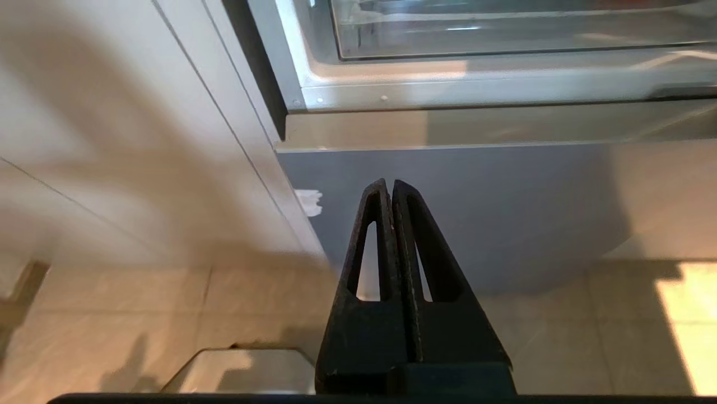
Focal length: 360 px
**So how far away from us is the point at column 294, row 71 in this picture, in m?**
Approximately 0.433 meters

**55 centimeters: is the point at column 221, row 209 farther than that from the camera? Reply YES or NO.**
YES

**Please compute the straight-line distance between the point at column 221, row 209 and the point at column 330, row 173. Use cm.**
Approximately 39.7 centimeters

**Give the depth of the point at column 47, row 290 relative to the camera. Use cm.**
Approximately 121.3 centimeters

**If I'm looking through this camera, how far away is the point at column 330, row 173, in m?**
Approximately 0.503 meters

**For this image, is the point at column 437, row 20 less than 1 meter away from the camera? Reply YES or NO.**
YES

